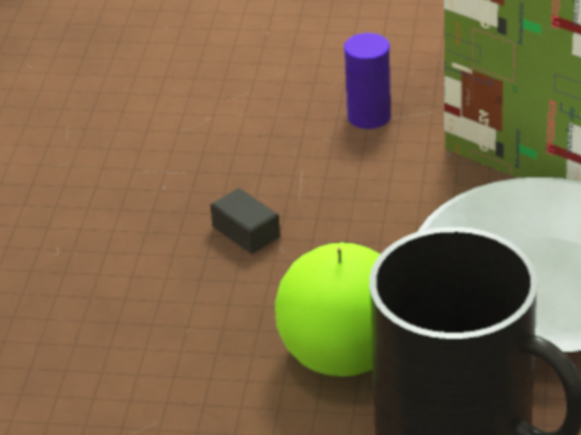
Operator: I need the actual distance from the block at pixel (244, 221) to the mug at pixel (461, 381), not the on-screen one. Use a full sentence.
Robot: A straight line from the block at pixel (244, 221) to the mug at pixel (461, 381) would be 24.4 cm long.
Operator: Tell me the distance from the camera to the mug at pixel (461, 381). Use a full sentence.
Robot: Relative to the camera, the mug at pixel (461, 381) sits at a depth of 92.3 cm.
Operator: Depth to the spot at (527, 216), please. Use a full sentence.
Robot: Relative to the camera, the spot at (527, 216) sits at a depth of 112.8 cm.
